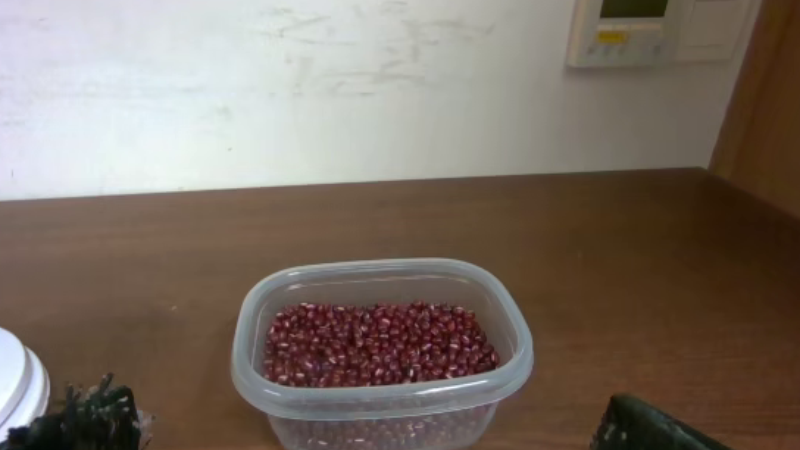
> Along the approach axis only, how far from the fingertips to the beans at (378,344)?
168 millimetres.
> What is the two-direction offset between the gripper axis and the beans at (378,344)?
2 millimetres right, 109 millimetres down.
